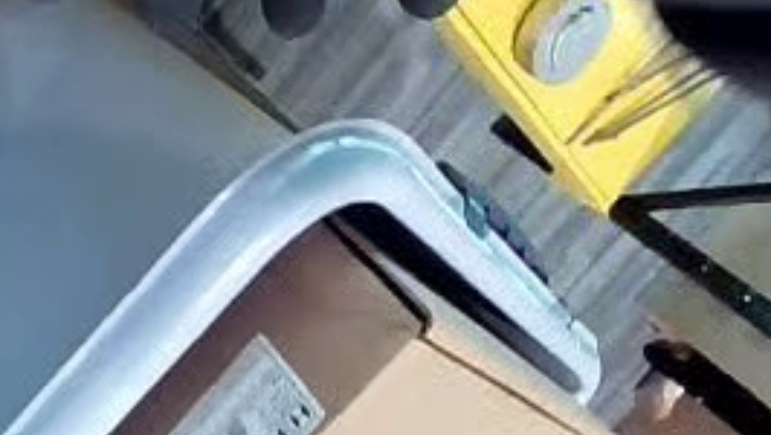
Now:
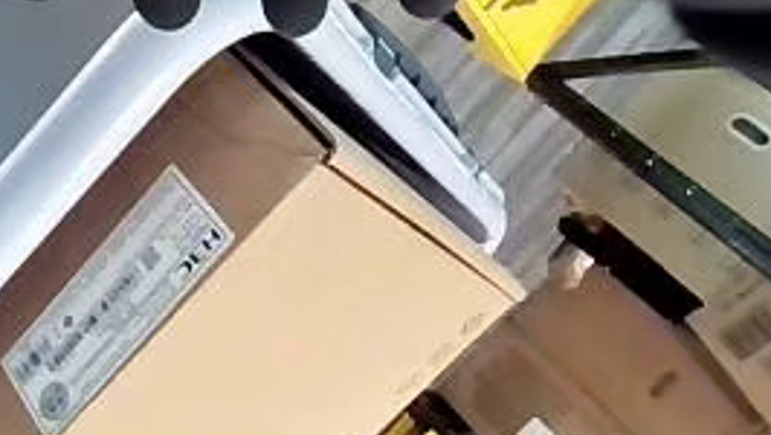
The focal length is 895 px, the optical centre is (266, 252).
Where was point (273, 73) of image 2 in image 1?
[367, 243]
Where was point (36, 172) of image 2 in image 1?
[126, 344]
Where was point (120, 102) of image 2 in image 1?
[212, 277]
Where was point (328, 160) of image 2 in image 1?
[425, 335]
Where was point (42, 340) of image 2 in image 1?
out of view
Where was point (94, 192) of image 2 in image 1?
[182, 361]
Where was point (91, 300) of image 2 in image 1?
out of view
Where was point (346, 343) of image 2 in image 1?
out of view
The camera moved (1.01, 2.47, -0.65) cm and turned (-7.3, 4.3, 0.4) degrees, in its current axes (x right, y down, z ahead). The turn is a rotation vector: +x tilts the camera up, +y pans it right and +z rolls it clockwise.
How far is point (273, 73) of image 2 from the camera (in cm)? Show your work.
Match in image 1: (367, 243)
Lens distortion: small
Corrected for the turn = (367, 243) rotated by (7.3, -4.3, -0.4) degrees = (300, 128)
Shift in y = 128 - 73 = 55 px
Pixels from centre = 128 - 252 = -124 px
Depth = (focal length × move down - pixels from centre × move ahead) / shift = (895 × 2.47 - (-124) × (-0.65)) / 55 = (2210.65 - 80.6) / 55 = 2130.05 / 55 = 38.7 cm
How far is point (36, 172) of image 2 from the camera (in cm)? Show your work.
Match in image 1: (126, 344)
Lens distortion: small
Corrected for the turn = (126, 344) rotated by (7.3, -4.3, -0.4) degrees = (57, 231)
Shift in y = 231 - 172 = 59 px
Pixels from centre = 231 - 252 = -21 px
Depth = (focal length × move down - pixels from centre × move ahead) / shift = (895 × 2.47 - (-21) × (-0.65)) / 59 = (2210.65 - 13.65) / 59 = 2197 / 59 = 37.2 cm
